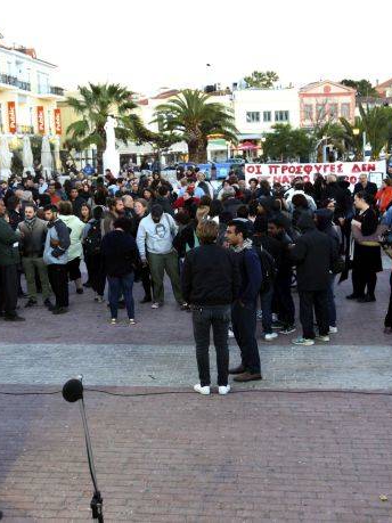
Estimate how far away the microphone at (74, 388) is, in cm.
428.1
